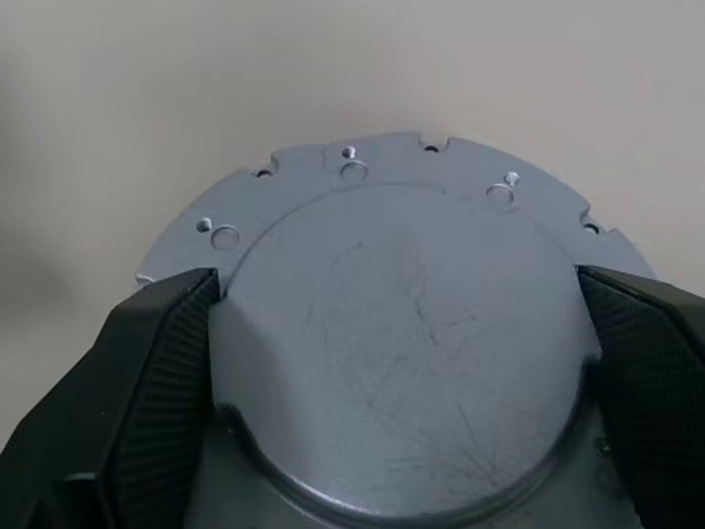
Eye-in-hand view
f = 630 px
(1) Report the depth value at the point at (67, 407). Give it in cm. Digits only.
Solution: 6.2
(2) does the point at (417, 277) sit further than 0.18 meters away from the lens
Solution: no
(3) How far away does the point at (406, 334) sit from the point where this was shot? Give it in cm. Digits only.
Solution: 9.1
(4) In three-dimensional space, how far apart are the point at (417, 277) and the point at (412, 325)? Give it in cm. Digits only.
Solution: 0.8
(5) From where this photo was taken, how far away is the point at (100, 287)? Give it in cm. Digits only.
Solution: 13.2
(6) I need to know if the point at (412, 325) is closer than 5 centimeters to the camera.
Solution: no
